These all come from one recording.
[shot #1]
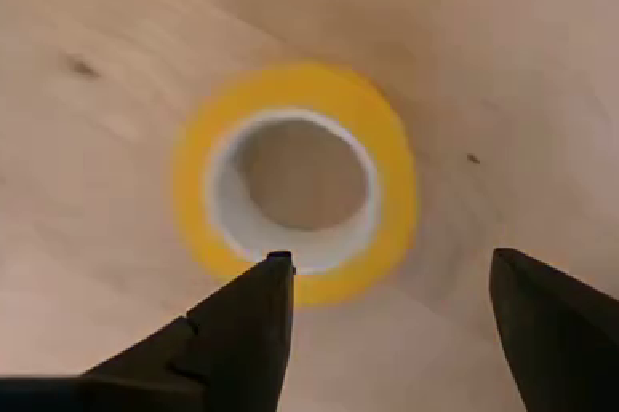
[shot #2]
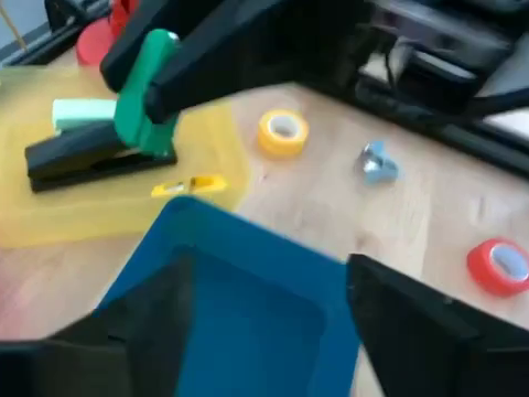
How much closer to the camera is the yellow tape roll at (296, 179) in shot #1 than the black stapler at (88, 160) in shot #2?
20.6cm.
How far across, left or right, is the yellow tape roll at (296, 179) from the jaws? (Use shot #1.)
Left 2.4cm.
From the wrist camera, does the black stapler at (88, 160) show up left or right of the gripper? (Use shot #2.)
Left.
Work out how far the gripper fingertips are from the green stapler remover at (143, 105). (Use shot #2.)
6.6cm.
